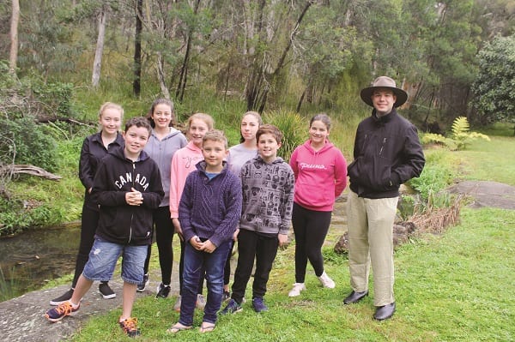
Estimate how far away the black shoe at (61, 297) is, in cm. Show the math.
Opposite edges: (50, 304), (73, 290)
Physical size across the view ~ 23.4 cm
Apparent size = sqrt((73 - 50)**2 + (304 - 290)**2) = 27 px
Focal length ~ 410 px
Depth = focal length * physical size / apparent size = 410 * 23.4 / 27 = 355.3 cm
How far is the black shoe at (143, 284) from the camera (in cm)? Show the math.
Opposite edges: (147, 274), (139, 292)
Physical size across the view ~ 19.7 cm
Apparent size = sqrt((147 - 139)**2 + (292 - 274)**2) = 20 px
Depth = focal length * physical size / apparent size = 410 * 19.7 / 20 = 403.9 cm
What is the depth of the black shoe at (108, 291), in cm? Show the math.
Opposite edges: (101, 282), (112, 298)
Physical size across the view ~ 17.7 cm
Apparent size = sqrt((112 - 101)**2 + (298 - 282)**2) = 19 px
Depth = focal length * physical size / apparent size = 410 * 17.7 / 19 = 381.9 cm
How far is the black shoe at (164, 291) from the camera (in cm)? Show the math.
Opposite edges: (162, 282), (157, 298)
Physical size across the view ~ 14.8 cm
Apparent size = sqrt((162 - 157)**2 + (298 - 282)**2) = 17 px
Depth = focal length * physical size / apparent size = 410 * 14.8 / 17 = 356.9 cm
